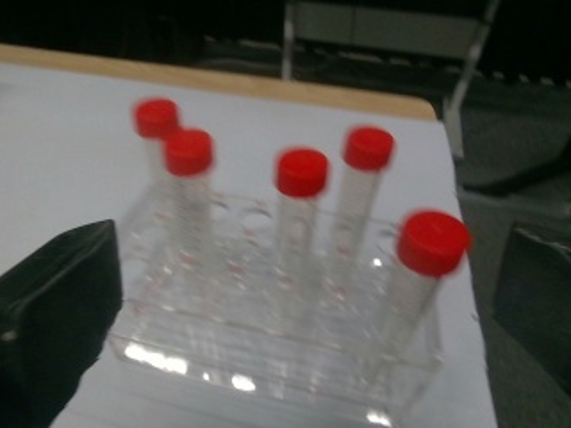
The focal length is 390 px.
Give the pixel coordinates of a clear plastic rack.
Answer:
(273, 355)

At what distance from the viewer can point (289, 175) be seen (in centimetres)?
14.2

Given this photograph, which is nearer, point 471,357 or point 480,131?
point 471,357

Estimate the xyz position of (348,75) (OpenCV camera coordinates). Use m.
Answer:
(0.314, -0.691, 1.951)

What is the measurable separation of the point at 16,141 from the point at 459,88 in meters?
1.636

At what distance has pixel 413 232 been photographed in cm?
12.0

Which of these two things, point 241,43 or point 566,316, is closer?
point 566,316

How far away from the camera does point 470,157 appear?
148.7cm

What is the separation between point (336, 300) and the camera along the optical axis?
0.178 meters

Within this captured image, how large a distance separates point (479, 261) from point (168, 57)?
4.886 feet

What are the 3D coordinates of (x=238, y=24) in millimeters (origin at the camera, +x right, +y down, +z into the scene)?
(-264, -1055, 2134)

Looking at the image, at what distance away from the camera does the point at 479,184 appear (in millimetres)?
1306

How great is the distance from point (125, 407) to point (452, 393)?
0.175 metres

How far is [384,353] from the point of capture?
0.157 m

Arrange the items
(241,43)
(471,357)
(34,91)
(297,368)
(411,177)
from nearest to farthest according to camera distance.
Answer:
(297,368), (471,357), (411,177), (34,91), (241,43)

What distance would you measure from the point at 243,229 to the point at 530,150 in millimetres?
1675

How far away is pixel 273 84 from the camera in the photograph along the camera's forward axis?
20.88 inches

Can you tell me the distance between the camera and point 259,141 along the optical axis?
0.387 metres
